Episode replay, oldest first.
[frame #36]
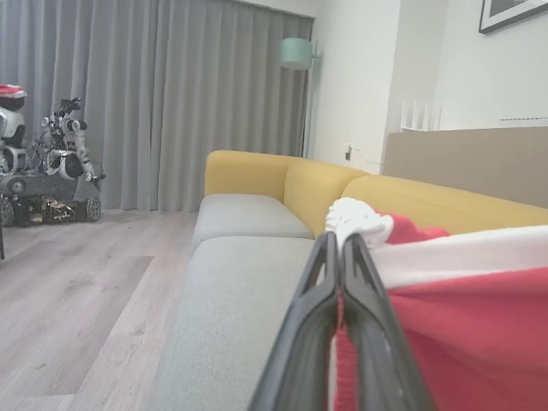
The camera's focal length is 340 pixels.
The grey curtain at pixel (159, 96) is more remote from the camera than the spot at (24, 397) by 2.4 metres.
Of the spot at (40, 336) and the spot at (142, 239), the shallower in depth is the spot at (40, 336).
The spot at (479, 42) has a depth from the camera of 1.4 metres.
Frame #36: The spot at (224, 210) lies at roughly 2.0 metres from the camera.
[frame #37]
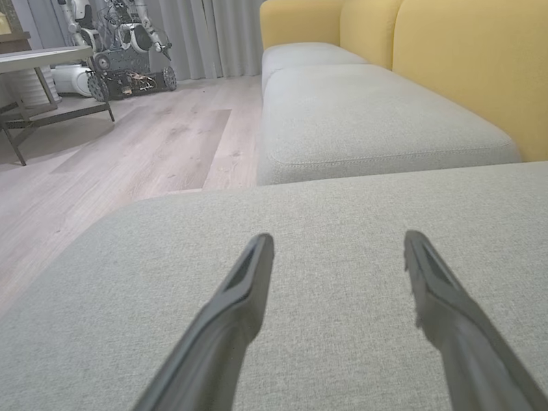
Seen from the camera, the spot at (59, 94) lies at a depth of 3.2 metres.
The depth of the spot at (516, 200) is 0.3 metres.
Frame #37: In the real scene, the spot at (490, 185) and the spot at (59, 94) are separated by 3.6 metres, point to point.
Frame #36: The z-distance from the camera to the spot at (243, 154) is 2.8 metres.
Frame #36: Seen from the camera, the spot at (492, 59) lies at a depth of 1.3 metres.
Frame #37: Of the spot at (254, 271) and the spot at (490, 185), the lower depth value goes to the spot at (254, 271).
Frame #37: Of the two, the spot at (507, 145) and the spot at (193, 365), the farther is the spot at (507, 145).
